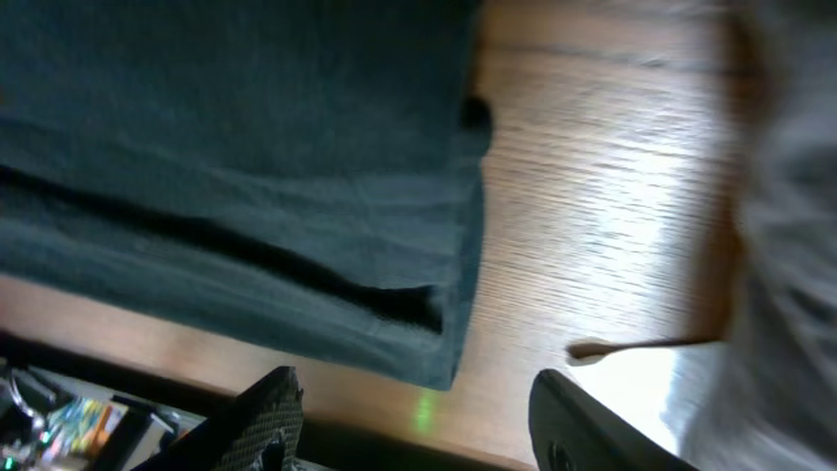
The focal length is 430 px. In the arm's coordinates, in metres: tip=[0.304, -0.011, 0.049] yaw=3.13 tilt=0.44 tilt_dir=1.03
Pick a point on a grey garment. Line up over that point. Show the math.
Grey garment: pixel (765, 424)
Where the gripper would land: (456, 220)
Error right in the image ≈ 0.079 m
Error up in the image ≈ -0.007 m
Image right, in the arm's axes = (cos(yaw), sin(yaw)) = (cos(3.13), sin(3.13)) = (-1.000, 0.012)
Image up, in the arm's axes = (-sin(yaw), cos(yaw)) = (-0.012, -1.000)
Move = error right * image right + error up * image up = 0.079 * (-1.000, 0.012) + (-0.007) * (-0.012, -1.000) = (-0.079, 0.008) m
Goal = tip + move = (0.304, -0.011) + (-0.079, 0.008) = (0.225, -0.003) m
Distance to move = sqrt((-0.079)^2 + 0.008^2) = 0.079 m
Lined up to begin with (within 0.02 m)? 0.079 >= 0.02, so no
